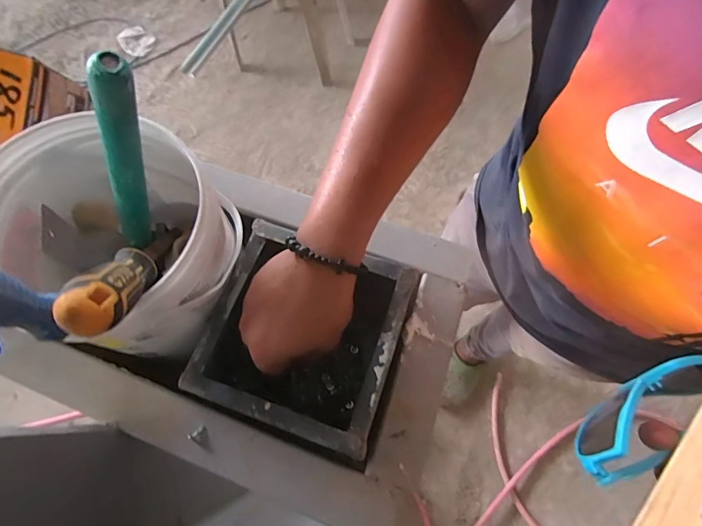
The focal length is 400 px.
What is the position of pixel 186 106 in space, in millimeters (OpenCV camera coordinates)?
(-703, -668, 1711)

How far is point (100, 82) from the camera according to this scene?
0.219 metres

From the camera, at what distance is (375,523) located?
0.313 m

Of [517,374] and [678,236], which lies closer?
[678,236]

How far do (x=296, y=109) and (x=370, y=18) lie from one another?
1.709ft

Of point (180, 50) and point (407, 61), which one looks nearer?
point (407, 61)

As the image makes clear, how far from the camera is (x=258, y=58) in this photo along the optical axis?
5.859 feet

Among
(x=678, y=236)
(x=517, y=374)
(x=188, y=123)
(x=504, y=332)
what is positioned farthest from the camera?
(x=188, y=123)

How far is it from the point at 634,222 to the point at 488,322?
2.774 feet

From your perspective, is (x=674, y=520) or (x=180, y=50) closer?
(x=674, y=520)

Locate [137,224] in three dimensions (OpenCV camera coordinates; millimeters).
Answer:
(-171, -31, 321)

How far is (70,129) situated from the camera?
0.312m

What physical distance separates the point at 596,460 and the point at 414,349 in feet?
0.507

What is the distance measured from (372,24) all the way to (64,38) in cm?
139.5

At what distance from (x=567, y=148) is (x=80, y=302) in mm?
330

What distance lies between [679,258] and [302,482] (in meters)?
0.320

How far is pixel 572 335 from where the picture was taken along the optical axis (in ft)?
1.653

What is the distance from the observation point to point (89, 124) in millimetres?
314

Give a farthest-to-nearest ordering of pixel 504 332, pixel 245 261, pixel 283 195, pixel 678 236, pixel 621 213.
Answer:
1. pixel 504 332
2. pixel 283 195
3. pixel 245 261
4. pixel 621 213
5. pixel 678 236

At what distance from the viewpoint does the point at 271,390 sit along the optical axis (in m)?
0.395

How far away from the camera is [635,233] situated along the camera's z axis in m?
0.285

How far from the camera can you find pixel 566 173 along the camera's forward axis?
31.7 centimetres

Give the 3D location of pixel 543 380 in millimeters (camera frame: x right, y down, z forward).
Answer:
(631, 385, 1315)
